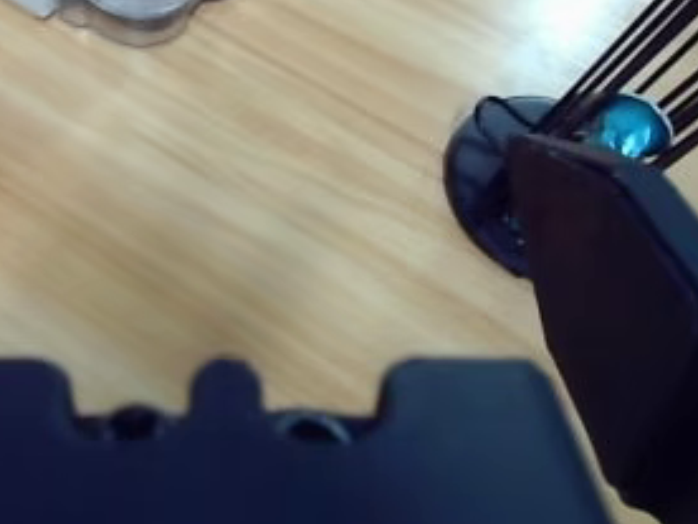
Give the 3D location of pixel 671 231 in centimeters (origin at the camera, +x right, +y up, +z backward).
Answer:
(3.5, 0.4, -9.0)

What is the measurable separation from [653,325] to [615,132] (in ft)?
0.855

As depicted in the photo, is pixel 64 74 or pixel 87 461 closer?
pixel 87 461

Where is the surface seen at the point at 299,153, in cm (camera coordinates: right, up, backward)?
(-2.6, 5.8, -39.8)

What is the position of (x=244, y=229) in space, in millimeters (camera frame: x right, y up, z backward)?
(-52, 16, -375)

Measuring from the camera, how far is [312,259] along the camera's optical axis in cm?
37.8

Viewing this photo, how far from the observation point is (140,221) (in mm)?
362

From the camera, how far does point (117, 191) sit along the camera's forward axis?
365 millimetres

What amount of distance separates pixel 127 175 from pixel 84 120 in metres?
0.040

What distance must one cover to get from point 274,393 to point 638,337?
272 millimetres

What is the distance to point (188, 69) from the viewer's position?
39.9 cm

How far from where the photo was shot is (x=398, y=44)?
0.438 meters

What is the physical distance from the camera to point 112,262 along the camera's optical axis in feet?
1.152

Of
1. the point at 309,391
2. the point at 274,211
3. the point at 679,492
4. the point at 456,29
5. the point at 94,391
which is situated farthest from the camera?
the point at 456,29

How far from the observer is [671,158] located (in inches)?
12.98

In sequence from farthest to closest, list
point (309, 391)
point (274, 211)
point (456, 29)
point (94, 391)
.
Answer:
point (456, 29) > point (274, 211) > point (309, 391) > point (94, 391)

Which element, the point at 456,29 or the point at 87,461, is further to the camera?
the point at 456,29

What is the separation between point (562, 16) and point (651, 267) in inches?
16.69

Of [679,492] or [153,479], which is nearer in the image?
[153,479]

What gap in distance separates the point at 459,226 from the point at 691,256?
12.60 inches

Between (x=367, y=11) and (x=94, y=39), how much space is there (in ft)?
0.529

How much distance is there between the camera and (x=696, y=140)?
1.041 ft

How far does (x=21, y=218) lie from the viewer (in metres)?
0.346
